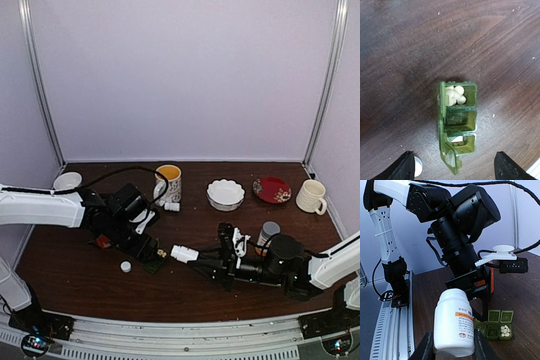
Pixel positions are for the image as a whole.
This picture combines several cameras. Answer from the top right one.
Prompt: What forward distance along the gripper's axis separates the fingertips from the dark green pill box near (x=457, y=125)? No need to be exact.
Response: 0.06 metres

